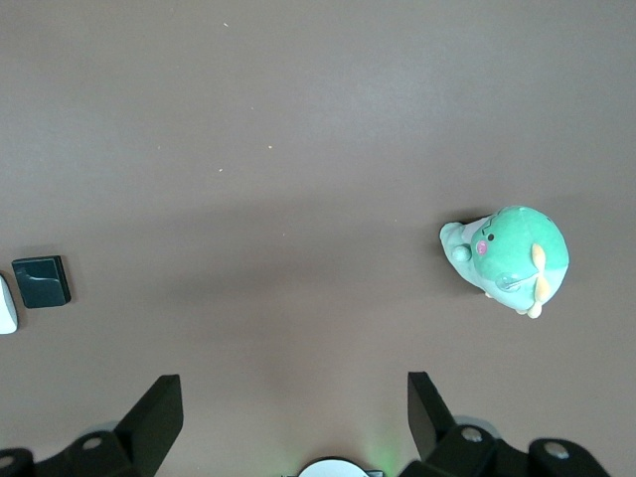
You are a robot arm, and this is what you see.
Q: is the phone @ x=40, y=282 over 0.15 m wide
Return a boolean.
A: false
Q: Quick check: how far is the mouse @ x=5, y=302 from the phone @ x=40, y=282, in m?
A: ~0.068 m
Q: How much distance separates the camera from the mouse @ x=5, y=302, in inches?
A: ~24.4 in
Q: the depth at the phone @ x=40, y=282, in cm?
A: ~61.7 cm
